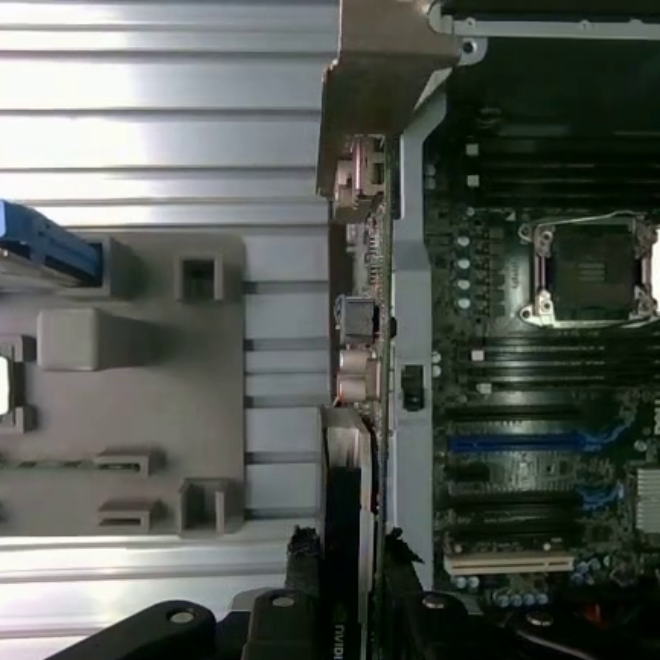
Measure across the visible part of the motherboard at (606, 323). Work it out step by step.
Physical span ≈ 31.0 cm
Edges: (606, 139), (606, 587)
Span in pixels = 587 − 139 = 448 px
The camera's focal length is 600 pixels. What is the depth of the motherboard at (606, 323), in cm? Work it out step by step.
Distance = focal length × physical span ÷ span in pixels = 600 × 31.0 ÷ 448 = 41.5 cm
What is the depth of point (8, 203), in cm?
25.1
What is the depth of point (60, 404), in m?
0.410
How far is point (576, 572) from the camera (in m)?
0.412
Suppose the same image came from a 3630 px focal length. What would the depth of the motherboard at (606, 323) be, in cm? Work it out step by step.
Distance = focal length × physical span ÷ span in pixels = 3630 × 31.0 ÷ 448 = 251.2 cm
